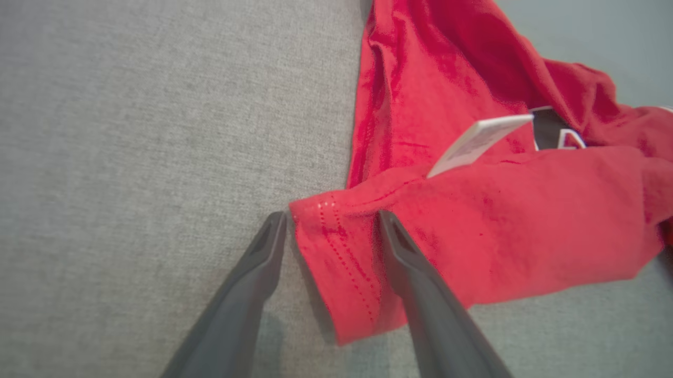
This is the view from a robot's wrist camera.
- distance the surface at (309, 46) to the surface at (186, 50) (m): 0.064
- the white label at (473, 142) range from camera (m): 0.097
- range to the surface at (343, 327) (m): 0.098
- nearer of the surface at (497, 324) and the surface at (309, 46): surface at (497, 324)
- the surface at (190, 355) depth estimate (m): 0.054
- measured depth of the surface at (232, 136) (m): 0.114
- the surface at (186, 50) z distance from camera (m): 0.123
